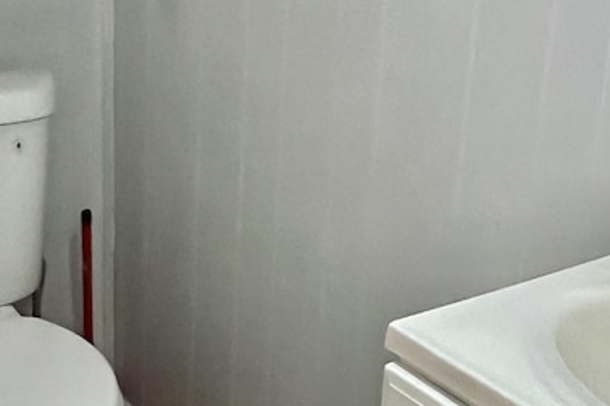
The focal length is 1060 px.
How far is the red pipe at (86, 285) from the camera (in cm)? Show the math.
Edges: (86, 209), (87, 342)
Actual span ≈ 28.6 cm
Span in the image = √((87 - 86)² + (342 - 209)²) = 133 px
Depth = focal length × actual span / span in the image = 1060 × 28.6 / 133 = 227.9 cm
